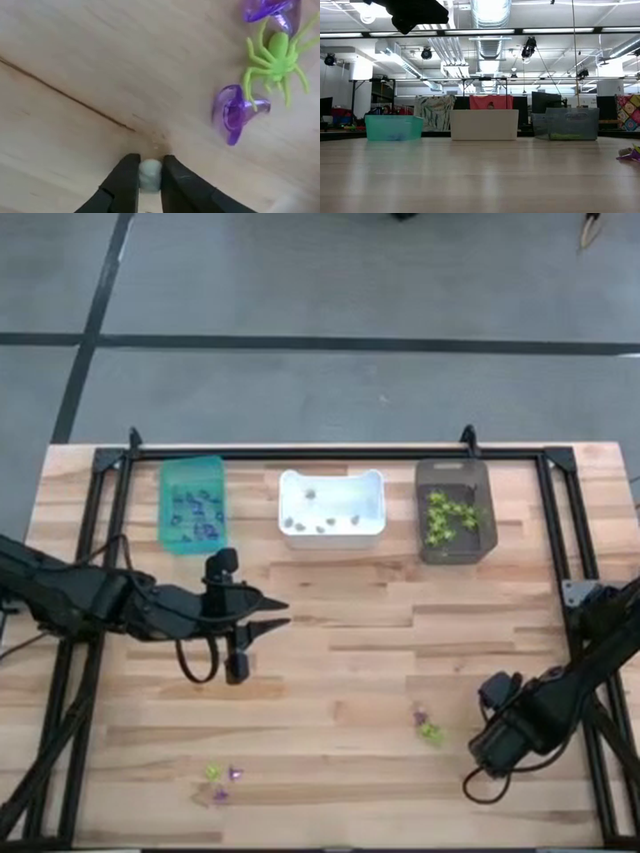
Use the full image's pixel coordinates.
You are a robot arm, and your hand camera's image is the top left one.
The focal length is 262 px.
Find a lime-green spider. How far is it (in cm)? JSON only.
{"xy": [273, 59], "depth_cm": 8.8}
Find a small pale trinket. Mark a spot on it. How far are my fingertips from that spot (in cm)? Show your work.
Where the fingertips would meet: at (155, 170), depth: about 10.9 cm
Small pale trinket: at (150, 169), depth: about 10.2 cm
Ahead = object depth - fingertip depth = 10.2 - 10.9 = -0.7 cm
Right of the fingertips: about -0.3 cm
Down from the fingertips: about -0.2 cm
Straight-line distance = sqrt(ahead^2 + right^2 + down^2) = sqrt((-0.7)^2 + (-0.3)^2 + (-0.2)^2) = 0.8 cm
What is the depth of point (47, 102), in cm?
9.0
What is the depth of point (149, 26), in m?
0.080
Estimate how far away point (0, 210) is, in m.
0.112
